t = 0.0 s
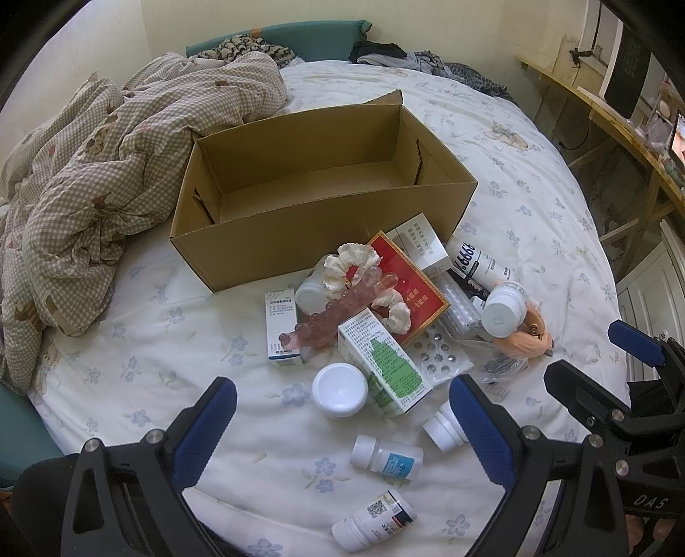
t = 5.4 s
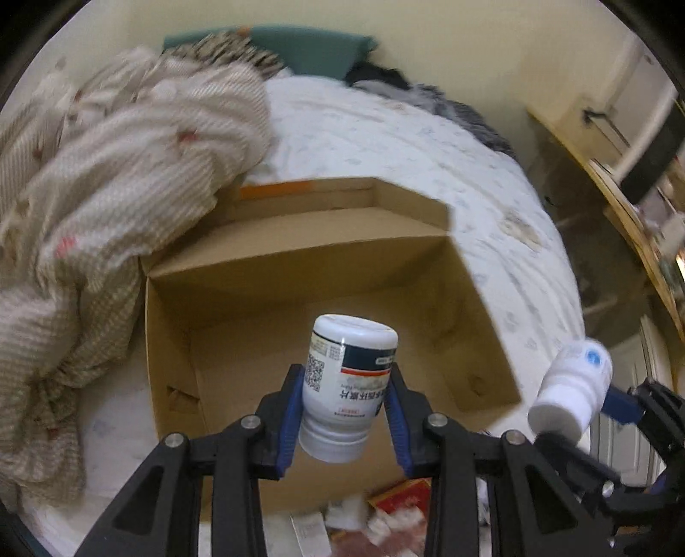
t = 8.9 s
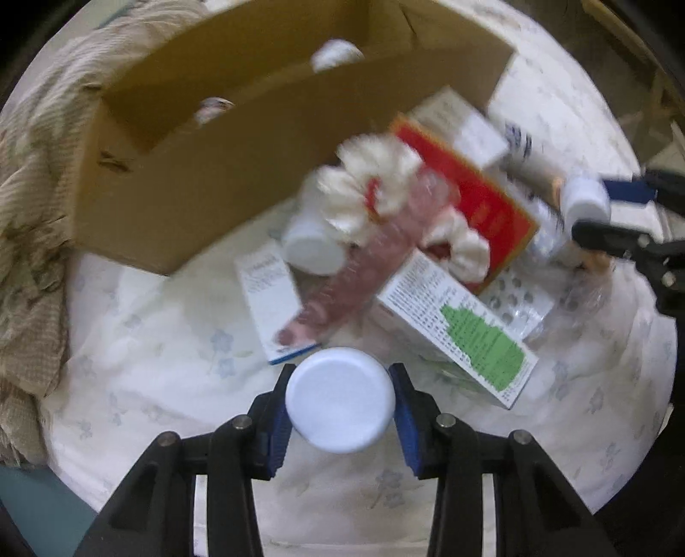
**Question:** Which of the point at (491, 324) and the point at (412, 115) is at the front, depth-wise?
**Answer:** The point at (491, 324) is closer to the camera.

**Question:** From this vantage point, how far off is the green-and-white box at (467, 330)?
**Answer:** Roughly 3.8in from the viewpoint.

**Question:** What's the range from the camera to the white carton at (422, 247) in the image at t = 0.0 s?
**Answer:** 8.4in.

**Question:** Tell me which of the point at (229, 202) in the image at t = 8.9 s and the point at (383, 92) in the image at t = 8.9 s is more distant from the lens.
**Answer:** The point at (229, 202) in the image at t = 8.9 s is further.

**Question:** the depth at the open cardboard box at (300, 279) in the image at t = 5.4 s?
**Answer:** Somewhere near 9.4in.

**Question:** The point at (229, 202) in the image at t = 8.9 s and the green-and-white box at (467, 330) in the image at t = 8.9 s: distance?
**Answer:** The distance is about 5.5in.

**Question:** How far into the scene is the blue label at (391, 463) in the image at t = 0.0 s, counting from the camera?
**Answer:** Depth: 6.4in.

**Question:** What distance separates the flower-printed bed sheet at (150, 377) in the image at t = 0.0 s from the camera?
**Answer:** I'd say 8.4in.

